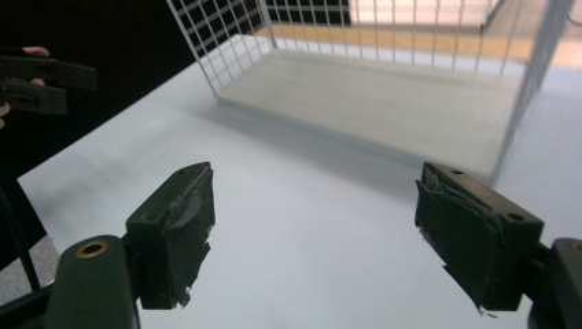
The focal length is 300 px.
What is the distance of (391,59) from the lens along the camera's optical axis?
0.413m

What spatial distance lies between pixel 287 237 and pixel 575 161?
0.854 ft

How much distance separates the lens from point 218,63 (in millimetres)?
580

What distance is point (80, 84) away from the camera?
31.8 centimetres

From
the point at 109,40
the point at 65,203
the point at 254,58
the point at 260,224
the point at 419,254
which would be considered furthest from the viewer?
the point at 109,40

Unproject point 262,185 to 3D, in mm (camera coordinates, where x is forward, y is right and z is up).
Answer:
(333, -31, -24)

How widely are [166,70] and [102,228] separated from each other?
39.20 inches

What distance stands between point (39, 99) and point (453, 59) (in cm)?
44.2

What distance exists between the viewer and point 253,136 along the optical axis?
15.67 inches

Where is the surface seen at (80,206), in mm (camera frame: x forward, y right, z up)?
(385, -273, -55)

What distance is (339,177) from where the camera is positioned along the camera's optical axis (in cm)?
31.2

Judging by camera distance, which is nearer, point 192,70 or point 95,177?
point 95,177

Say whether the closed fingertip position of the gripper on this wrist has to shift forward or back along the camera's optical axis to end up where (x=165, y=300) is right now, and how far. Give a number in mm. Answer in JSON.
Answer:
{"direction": "back", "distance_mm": 41}

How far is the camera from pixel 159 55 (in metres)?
1.153

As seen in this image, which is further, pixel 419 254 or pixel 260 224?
pixel 260 224

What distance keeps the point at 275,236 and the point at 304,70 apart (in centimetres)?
27.4

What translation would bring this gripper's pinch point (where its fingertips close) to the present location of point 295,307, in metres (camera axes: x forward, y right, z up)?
(0.120, -0.005, -0.106)

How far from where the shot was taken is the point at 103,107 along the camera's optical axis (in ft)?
3.632

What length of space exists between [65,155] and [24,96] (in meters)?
0.281

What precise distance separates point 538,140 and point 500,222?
286mm

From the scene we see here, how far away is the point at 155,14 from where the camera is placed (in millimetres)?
1086

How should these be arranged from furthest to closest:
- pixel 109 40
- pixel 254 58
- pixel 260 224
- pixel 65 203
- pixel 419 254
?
pixel 109 40, pixel 254 58, pixel 65 203, pixel 260 224, pixel 419 254

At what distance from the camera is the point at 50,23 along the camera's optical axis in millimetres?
938

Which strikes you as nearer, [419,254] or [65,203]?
[419,254]

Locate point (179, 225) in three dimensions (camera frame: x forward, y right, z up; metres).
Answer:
(0.074, -0.028, -0.015)

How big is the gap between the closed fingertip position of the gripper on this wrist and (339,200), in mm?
186

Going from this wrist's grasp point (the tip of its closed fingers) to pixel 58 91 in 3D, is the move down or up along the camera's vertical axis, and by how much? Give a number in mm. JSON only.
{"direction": "up", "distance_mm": 68}
